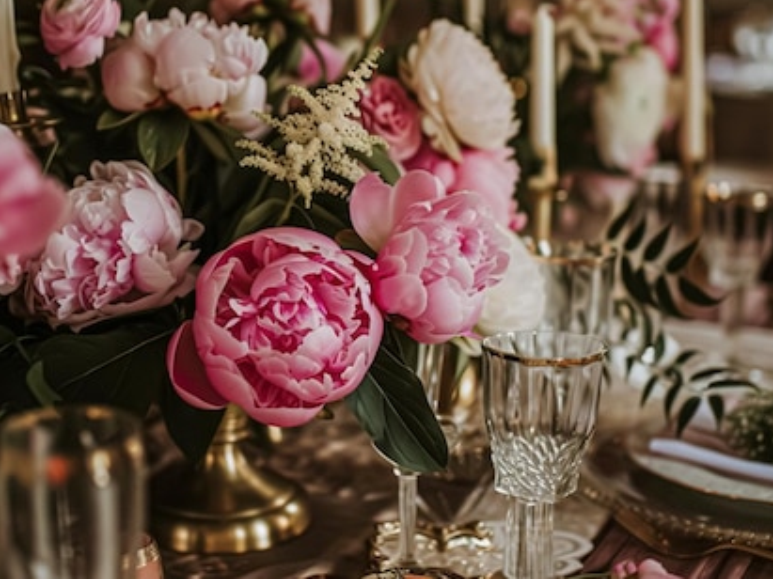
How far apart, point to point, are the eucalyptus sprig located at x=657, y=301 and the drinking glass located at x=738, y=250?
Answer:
approximately 1.0 feet
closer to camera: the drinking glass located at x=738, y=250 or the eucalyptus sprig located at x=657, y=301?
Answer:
the eucalyptus sprig
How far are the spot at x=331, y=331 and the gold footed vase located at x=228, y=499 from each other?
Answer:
approximately 0.9 feet
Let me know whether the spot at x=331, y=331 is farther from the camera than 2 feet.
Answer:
yes
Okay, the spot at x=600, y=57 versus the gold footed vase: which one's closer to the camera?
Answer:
the gold footed vase
